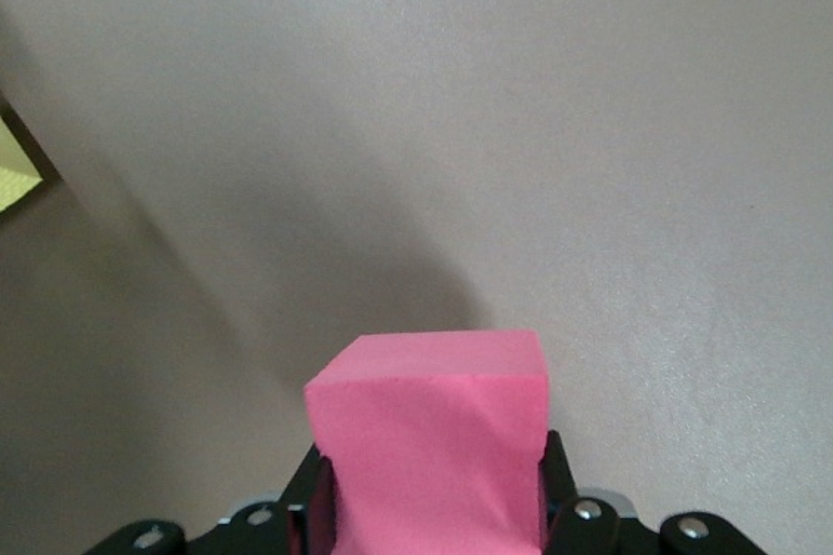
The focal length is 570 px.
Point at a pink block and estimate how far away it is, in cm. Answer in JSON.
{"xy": [429, 422], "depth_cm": 13.9}
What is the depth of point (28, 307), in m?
0.247
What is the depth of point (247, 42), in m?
0.247
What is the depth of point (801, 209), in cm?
23.9
